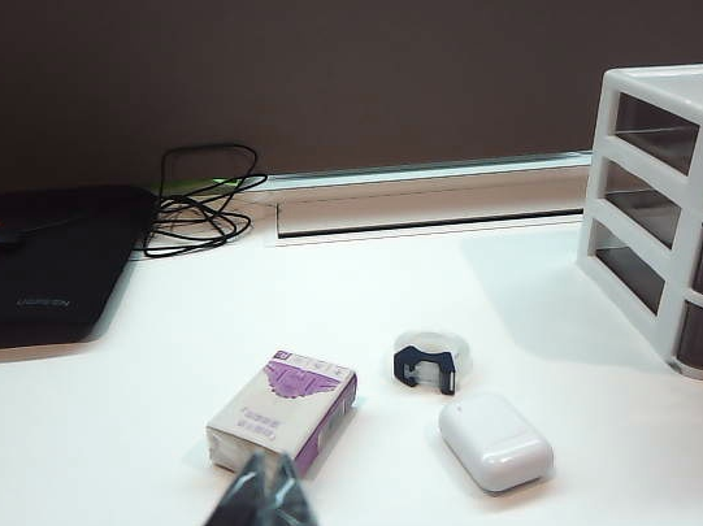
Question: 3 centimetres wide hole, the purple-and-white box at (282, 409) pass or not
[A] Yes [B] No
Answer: B

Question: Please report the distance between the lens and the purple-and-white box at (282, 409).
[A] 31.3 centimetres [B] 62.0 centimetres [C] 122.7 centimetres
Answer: A

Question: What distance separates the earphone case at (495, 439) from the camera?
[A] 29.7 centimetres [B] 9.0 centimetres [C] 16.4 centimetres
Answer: A

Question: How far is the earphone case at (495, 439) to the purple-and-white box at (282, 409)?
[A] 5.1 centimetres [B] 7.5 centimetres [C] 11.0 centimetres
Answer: C

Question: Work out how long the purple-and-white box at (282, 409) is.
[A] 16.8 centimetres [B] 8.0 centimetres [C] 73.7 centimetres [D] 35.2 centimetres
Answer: B

